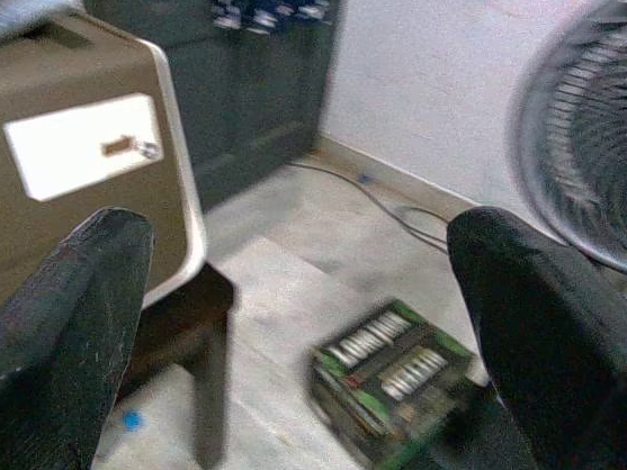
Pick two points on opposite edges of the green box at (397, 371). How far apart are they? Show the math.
Actual size ≈ 25.8 cm
Edges: (334, 431), (441, 330)
Apparent size = sqrt((441 - 334)^2 + (431 - 330)^2) = 147 px
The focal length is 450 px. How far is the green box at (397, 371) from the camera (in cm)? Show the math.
Depth = focal length * actual size / apparent size = 450 * 25.8 / 147 = 79.0 cm
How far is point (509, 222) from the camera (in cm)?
8.8
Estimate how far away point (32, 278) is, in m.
0.070
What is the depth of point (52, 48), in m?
0.319
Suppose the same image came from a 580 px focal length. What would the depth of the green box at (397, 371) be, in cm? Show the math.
Depth = focal length * actual size / apparent size = 580 * 25.8 / 147 = 101.8 cm
